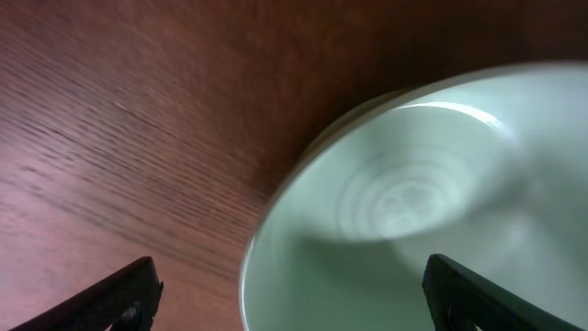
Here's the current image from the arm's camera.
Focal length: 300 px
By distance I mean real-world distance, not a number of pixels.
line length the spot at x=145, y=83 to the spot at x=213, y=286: 9.5 cm
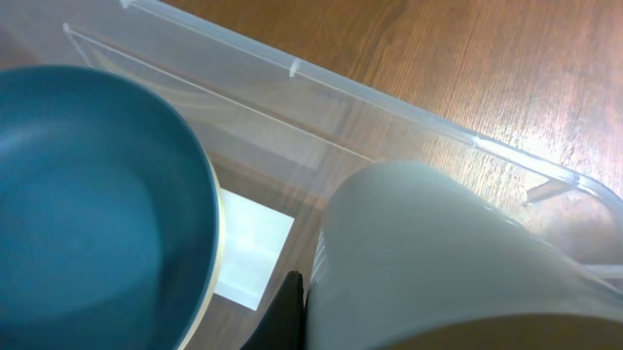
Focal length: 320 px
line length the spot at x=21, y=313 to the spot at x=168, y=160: 12.3 cm
